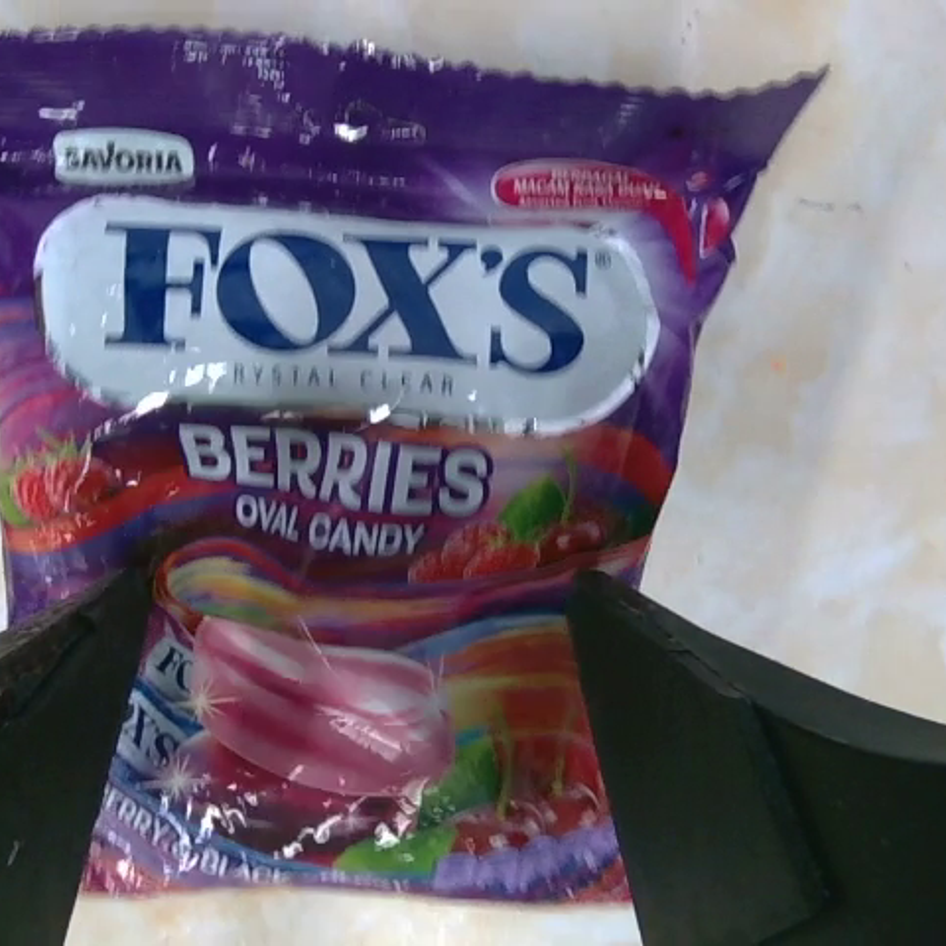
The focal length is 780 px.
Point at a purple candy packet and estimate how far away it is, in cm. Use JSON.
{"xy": [347, 314], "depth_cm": 12.1}
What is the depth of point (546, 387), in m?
0.124
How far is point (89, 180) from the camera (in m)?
0.122
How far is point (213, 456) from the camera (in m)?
0.128
